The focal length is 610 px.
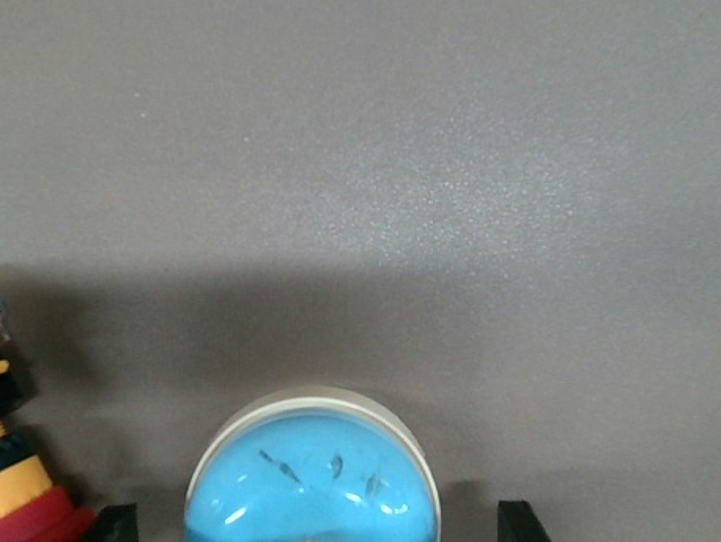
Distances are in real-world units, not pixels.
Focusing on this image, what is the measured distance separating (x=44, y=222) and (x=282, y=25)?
79mm

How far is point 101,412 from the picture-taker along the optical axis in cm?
15.7

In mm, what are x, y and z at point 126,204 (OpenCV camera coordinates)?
(-60, -17, 157)

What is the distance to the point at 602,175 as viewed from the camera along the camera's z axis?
0.161m

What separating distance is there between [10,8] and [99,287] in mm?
74

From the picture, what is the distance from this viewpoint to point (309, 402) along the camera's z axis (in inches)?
5.71

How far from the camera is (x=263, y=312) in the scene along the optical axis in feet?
0.521

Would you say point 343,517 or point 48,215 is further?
point 48,215

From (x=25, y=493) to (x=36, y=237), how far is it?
0.208 feet

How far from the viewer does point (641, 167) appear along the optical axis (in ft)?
0.531

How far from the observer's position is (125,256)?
0.157 metres

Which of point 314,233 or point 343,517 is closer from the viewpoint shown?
point 343,517

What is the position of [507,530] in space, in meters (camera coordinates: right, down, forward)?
(0.033, 0.058, 0.135)

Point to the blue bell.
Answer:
(314, 527)

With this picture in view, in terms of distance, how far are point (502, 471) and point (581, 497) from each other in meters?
0.023

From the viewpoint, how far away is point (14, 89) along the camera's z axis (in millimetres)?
156

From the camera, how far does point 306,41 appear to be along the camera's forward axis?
6.24 inches
